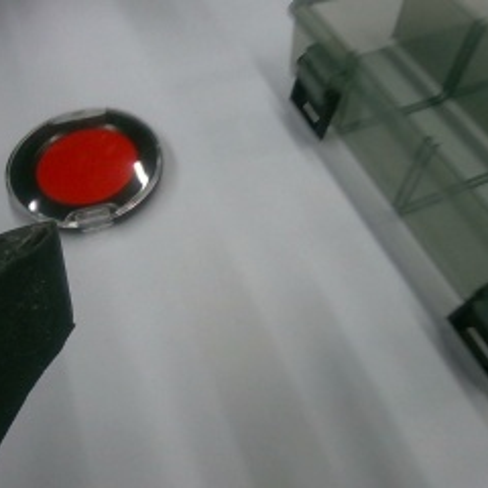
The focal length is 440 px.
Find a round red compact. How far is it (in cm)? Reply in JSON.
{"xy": [84, 165], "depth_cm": 17.8}
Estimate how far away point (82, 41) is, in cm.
23.2
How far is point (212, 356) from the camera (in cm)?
14.6
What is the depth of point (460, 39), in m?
0.194
